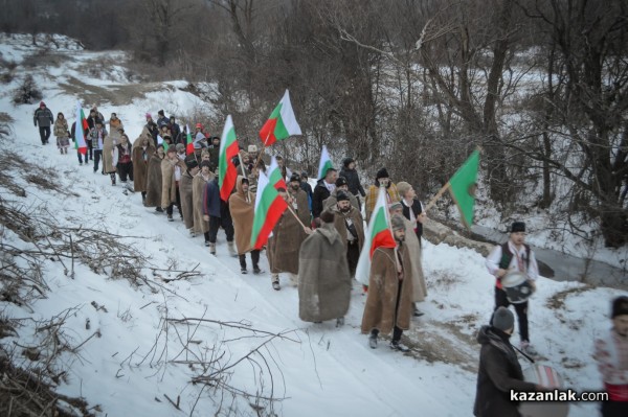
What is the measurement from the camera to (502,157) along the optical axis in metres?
13.7

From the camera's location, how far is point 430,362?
19.0ft

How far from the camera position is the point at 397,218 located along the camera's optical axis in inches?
231

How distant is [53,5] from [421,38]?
64.7m

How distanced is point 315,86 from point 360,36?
2.78m

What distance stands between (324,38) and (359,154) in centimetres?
599

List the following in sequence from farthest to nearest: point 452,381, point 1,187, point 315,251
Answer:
1. point 1,187
2. point 315,251
3. point 452,381

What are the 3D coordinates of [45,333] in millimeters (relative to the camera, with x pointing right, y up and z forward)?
(-2634, -1232, 4168)

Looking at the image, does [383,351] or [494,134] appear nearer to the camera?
[383,351]

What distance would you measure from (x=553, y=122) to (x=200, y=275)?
1003cm

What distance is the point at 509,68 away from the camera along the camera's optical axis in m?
15.3

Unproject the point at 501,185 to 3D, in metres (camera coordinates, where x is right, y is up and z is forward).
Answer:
(6.46, 0.79, 14.60)

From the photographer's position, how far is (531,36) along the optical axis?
13695 millimetres

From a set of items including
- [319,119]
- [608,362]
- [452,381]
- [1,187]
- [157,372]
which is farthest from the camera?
[319,119]

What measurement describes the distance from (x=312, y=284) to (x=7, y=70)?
34997 mm

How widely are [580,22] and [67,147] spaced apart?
18.9m

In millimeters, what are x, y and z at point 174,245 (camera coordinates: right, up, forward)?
(-3151, -826, 9578)

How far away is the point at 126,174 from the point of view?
1421 cm

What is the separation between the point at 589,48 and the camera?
1084 centimetres

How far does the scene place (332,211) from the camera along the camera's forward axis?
700 centimetres

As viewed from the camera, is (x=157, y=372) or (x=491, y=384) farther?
(x=157, y=372)

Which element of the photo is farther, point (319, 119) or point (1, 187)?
point (319, 119)

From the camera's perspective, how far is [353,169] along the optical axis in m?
10.2
